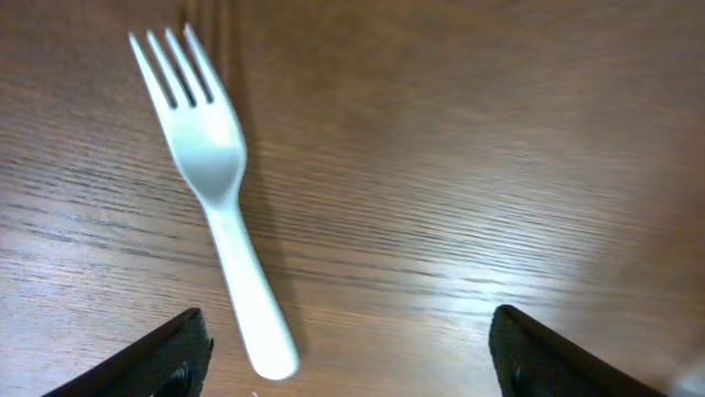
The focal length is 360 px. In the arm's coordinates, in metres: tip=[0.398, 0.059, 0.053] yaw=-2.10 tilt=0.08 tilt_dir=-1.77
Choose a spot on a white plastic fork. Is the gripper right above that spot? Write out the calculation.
White plastic fork: pixel (199, 125)
Going straight down, the gripper lands at: (341, 221)
Gap right in the image ≈ -0.047 m
Gap up in the image ≈ 0.042 m
Image right, in the arm's axes = (cos(yaw), sin(yaw)) = (cos(-2.10), sin(-2.10)) = (-0.505, -0.863)
Image up, in the arm's axes = (-sin(yaw), cos(yaw)) = (0.863, -0.505)
Move = gap right × image right + gap up × image up = -0.047 × (-0.505, -0.863) + 0.042 × (0.863, -0.505) = (0.060, 0.019) m
New position = tip + move = (0.398, 0.059) + (0.060, 0.019) = (0.458, 0.078) m
Distance to move = √(0.060² + 0.019²) = 0.063 m
Lined up (within 0.02 m)? 0.063 ≥ 0.02, so no
